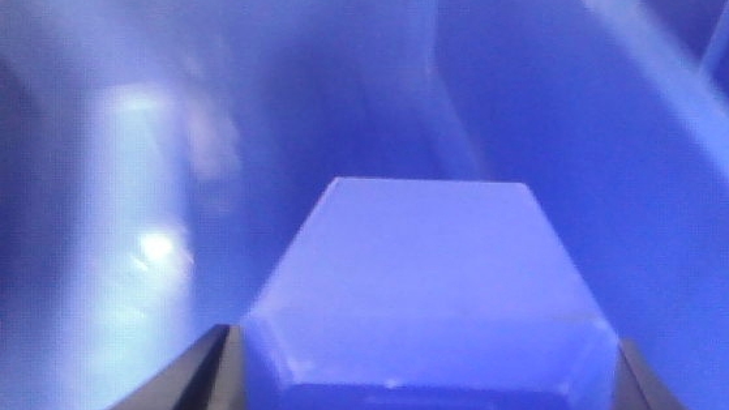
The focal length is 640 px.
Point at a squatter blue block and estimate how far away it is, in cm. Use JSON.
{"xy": [431, 338], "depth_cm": 7.8}
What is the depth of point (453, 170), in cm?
42.9
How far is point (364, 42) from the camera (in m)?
0.474
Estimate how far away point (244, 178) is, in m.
0.412
